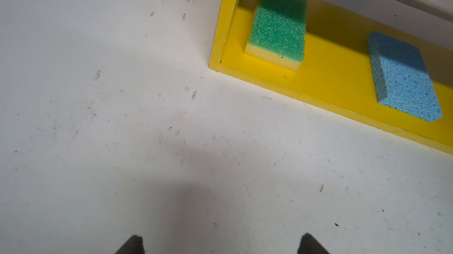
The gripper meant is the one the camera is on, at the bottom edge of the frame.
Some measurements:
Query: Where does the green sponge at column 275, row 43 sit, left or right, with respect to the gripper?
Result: Should be right.
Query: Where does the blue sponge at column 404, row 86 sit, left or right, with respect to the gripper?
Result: Should be right.
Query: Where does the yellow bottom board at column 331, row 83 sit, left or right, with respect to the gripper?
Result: Should be right.
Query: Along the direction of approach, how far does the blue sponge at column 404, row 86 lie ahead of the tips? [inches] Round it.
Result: Something like 7 in.
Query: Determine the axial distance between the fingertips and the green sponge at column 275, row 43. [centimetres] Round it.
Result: Roughly 19 cm.
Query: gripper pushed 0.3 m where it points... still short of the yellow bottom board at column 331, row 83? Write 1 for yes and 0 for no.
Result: 0
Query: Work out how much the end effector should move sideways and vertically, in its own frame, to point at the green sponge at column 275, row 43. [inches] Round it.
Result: The in-plane displacement from the gripper axis to the green sponge at column 275, row 43 amounts to 3 in to the right and 3 in up.
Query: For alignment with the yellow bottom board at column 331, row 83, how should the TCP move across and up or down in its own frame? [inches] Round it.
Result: It's 5 in to the right and 1 in up in the gripper's frame.
